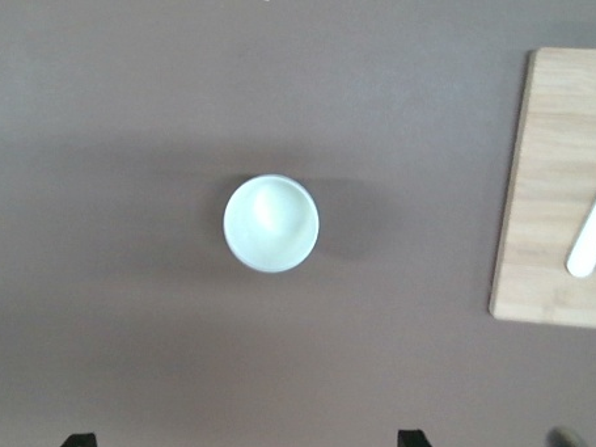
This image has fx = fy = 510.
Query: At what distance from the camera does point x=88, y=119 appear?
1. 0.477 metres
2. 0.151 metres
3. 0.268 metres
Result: 1
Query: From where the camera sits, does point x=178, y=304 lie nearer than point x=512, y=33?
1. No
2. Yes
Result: 1
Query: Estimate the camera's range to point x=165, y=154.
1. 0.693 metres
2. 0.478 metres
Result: 2
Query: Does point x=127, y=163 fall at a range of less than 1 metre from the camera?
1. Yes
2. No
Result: 1
